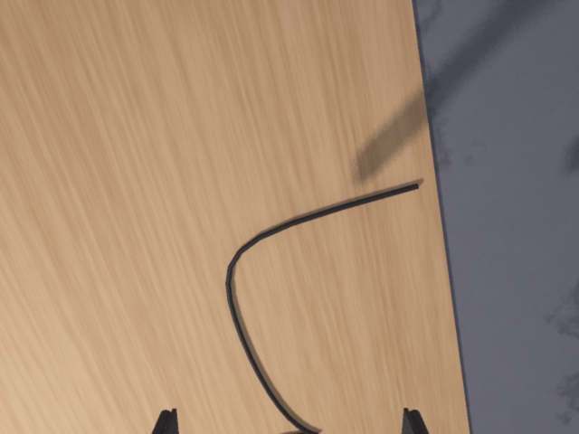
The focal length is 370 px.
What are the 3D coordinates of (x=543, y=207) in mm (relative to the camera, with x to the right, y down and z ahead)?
(152, -6, 221)

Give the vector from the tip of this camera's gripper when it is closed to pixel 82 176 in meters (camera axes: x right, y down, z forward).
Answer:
(-0.117, -0.107, 0.056)

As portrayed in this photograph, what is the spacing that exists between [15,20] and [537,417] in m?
0.405

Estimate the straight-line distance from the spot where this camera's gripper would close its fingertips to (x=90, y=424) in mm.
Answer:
180

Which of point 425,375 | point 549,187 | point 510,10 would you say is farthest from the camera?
point 425,375

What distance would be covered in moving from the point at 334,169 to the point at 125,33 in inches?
5.12

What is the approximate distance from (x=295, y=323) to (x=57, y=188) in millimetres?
162

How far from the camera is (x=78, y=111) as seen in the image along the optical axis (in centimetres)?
19.8

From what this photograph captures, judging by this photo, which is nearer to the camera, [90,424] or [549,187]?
[549,187]

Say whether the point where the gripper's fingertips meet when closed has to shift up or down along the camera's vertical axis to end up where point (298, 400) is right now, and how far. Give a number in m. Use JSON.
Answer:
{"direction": "down", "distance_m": 0.040}

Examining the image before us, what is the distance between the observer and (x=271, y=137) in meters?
0.204

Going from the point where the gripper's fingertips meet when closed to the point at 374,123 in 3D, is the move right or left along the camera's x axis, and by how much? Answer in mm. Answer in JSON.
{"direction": "right", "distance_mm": 47}

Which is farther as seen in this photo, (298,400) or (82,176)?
(298,400)

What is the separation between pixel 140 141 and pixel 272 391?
0.594 ft

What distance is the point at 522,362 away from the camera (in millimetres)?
250

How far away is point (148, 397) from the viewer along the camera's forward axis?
9.78 inches

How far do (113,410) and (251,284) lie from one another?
134 millimetres

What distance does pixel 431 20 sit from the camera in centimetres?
19.2

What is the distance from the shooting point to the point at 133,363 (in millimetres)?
241

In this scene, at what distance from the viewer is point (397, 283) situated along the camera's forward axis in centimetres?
23.0

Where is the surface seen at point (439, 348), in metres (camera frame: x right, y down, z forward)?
(0.099, 0.087, 0.243)

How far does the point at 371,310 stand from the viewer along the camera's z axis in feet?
0.769

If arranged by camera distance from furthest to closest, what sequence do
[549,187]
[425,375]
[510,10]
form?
[425,375] > [549,187] > [510,10]

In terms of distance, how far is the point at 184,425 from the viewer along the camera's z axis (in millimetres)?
255

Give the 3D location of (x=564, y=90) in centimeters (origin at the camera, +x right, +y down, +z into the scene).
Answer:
(15.2, -7.0, 20.3)

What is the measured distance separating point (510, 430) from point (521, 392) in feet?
0.108
